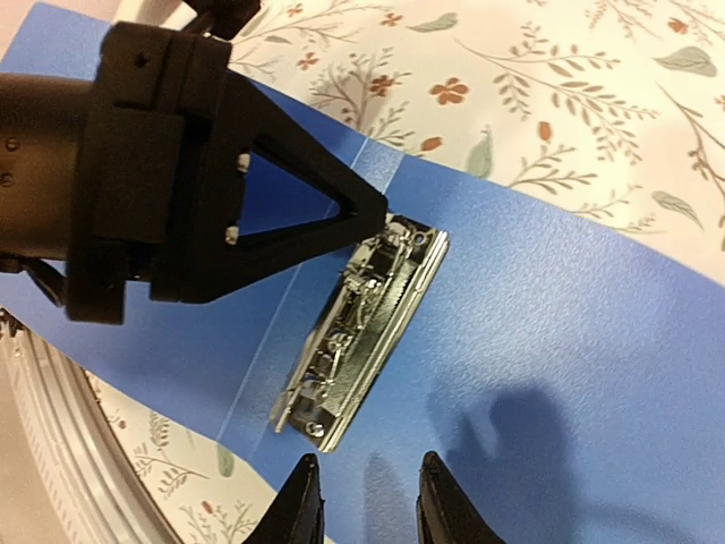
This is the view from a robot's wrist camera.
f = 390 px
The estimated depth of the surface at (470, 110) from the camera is 156 mm.
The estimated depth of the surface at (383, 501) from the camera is 132 mm.
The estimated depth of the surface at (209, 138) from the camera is 91 mm.
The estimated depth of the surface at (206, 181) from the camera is 93 mm.
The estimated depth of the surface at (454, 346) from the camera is 137 mm.
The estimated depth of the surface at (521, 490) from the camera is 114 mm.
